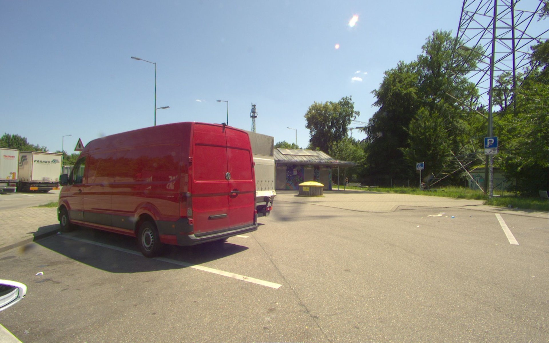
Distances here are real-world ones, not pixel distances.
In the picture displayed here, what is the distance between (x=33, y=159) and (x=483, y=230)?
114ft

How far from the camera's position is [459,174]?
1870 inches

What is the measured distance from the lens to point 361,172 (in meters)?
55.3

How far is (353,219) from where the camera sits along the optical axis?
1059 cm

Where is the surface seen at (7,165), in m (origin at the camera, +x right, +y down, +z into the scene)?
(-23.72, -0.96, 24.85)

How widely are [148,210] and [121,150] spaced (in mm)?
1852

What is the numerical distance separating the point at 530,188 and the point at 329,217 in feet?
84.7

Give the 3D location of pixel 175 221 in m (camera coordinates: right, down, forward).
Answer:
(-1.73, 0.76, 4.91)

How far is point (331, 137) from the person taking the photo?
2495 inches

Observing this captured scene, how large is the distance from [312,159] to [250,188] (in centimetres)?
2361

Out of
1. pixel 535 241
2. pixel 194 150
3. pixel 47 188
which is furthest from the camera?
pixel 47 188

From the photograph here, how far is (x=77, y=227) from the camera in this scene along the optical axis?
8756mm

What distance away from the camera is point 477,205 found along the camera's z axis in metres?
15.4

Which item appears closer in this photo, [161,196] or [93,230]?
[161,196]

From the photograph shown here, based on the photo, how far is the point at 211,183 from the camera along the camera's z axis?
518 cm

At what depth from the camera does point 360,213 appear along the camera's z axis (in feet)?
40.8

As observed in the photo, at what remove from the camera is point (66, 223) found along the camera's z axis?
26.9 ft

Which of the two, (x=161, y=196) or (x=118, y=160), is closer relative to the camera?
(x=161, y=196)

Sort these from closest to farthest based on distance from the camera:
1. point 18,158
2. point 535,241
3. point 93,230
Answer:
point 535,241, point 93,230, point 18,158

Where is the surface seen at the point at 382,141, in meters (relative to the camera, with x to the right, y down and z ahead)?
(19.23, -5.97, 50.22)

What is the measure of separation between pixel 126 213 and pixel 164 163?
1.62 meters

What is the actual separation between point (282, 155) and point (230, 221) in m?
24.6

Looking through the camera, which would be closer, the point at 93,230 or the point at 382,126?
the point at 93,230
